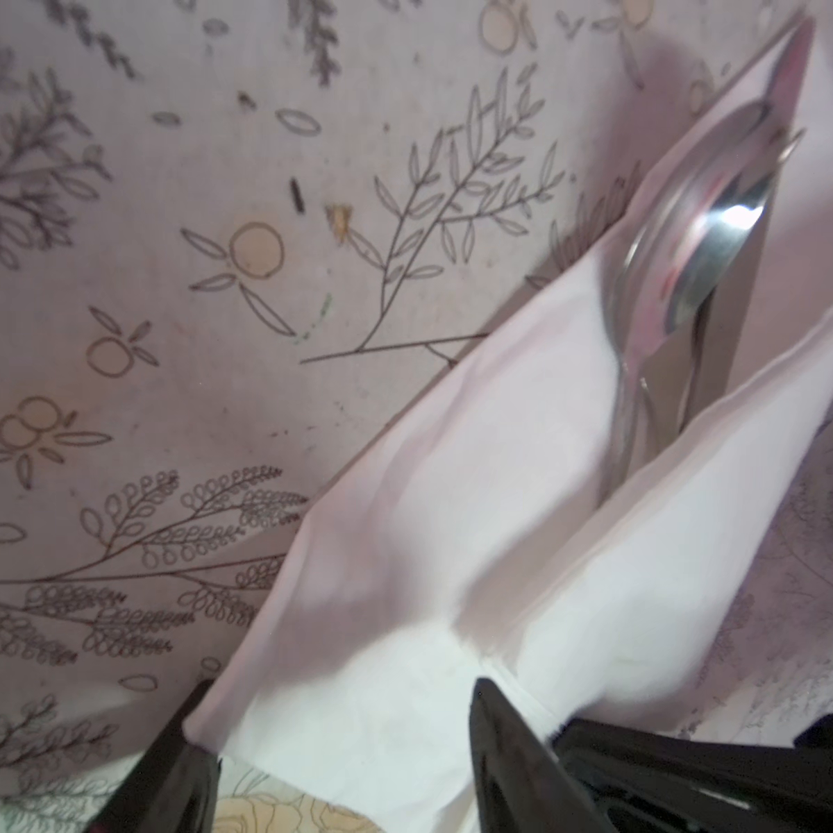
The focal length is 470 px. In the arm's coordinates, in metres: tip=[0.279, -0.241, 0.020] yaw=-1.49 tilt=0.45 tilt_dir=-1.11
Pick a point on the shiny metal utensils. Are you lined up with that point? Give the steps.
Shiny metal utensils: pixel (695, 245)
Spot straight below the gripper: (323, 669)
Offset right in the image ~ 0.077 m
Offset up in the image ~ 0.083 m
Image right, in the arm's axes = (cos(yaw), sin(yaw)) = (cos(-1.49), sin(-1.49)) = (0.081, -0.997)
Image up, in the arm's axes = (-sin(yaw), cos(yaw)) = (0.997, 0.081)
Move = offset right * image right + offset up * image up = 0.077 * (0.081, -0.997) + 0.083 * (0.997, 0.081) = (0.089, -0.070) m
Goal = tip + move = (0.279, -0.241) + (0.089, -0.070) = (0.368, -0.311) m
Distance to move = sqrt(0.089**2 + (-0.070)**2) = 0.113 m
Lined up (within 0.02 m)? 0.113 >= 0.02, so no
